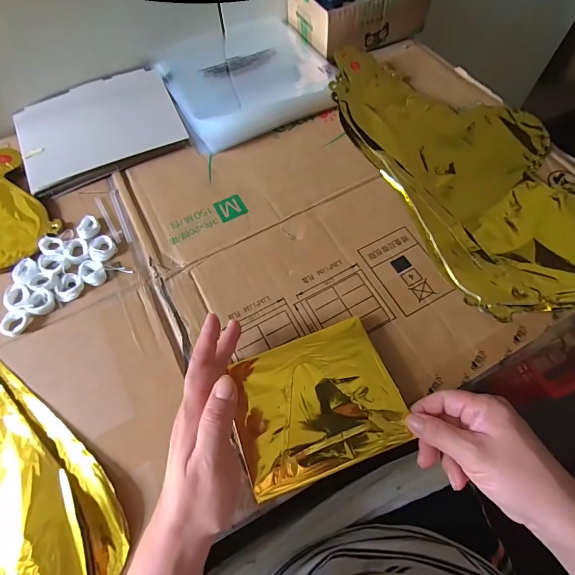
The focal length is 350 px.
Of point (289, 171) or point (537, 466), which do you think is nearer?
point (537, 466)

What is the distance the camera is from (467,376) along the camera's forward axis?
332mm

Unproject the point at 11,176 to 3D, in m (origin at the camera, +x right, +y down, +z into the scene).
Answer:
(-0.360, -0.144, 0.456)

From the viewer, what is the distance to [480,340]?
1.137 ft

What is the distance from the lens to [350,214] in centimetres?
41.2

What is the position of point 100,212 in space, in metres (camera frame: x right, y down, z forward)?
(-0.230, -0.092, 0.431)

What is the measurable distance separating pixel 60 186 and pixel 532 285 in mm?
567

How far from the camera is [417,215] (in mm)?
406

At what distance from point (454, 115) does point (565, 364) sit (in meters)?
0.592

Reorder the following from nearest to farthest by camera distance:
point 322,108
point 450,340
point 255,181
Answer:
point 450,340, point 255,181, point 322,108

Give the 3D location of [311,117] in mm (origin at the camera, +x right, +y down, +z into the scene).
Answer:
(34, -240, 493)

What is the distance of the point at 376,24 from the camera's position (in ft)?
1.715

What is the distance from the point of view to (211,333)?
0.275 meters

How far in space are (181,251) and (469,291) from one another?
0.316 meters

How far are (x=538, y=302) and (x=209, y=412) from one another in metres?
0.339

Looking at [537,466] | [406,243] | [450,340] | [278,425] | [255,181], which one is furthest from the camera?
[255,181]

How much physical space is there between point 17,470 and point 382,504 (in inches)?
15.31

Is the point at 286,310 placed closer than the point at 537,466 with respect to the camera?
No

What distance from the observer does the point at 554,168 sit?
43.7 centimetres

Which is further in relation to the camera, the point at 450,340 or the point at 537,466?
the point at 450,340

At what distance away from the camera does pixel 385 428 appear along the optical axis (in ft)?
1.000

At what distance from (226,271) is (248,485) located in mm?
209

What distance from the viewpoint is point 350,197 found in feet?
1.382
